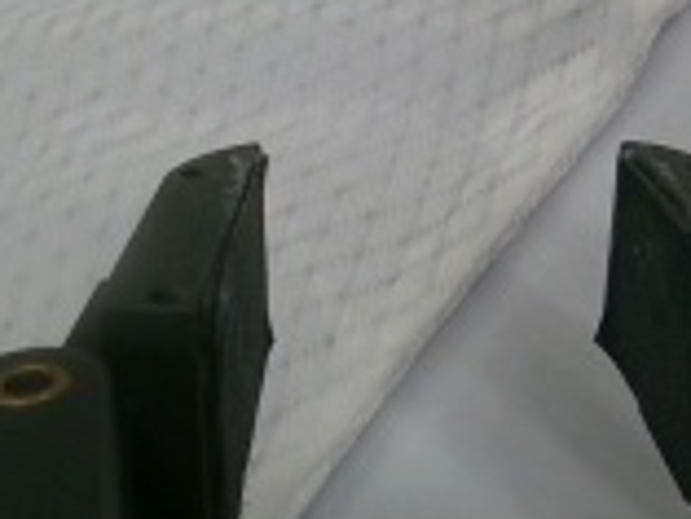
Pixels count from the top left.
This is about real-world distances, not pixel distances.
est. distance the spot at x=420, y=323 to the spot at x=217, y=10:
73 mm
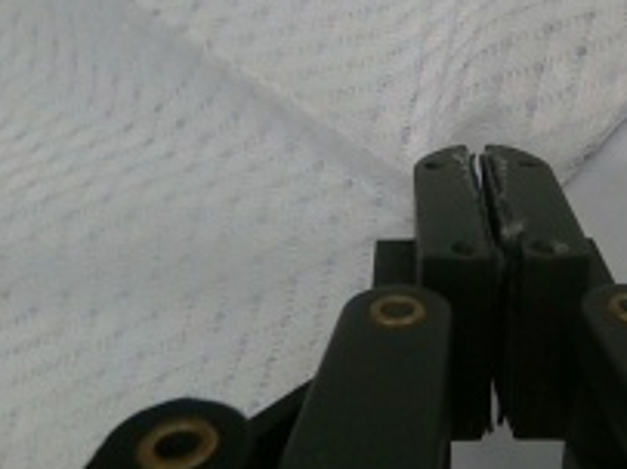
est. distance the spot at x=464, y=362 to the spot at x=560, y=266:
16 mm
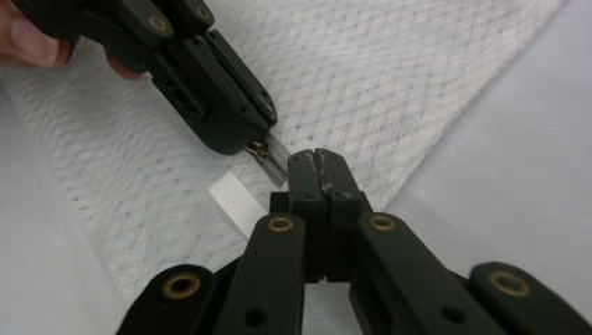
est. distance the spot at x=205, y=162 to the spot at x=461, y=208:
99 mm
